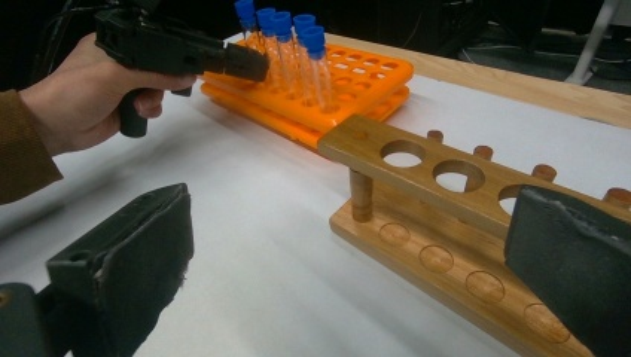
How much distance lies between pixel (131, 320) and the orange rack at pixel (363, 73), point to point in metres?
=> 0.297
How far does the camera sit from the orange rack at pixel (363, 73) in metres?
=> 0.316
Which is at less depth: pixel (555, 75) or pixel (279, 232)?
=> pixel (279, 232)
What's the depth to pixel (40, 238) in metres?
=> 0.283
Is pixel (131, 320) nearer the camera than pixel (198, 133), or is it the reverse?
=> pixel (131, 320)
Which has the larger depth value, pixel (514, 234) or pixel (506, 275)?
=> pixel (506, 275)
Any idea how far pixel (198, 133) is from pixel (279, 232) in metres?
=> 0.188
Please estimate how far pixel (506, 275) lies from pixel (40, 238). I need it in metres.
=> 0.364
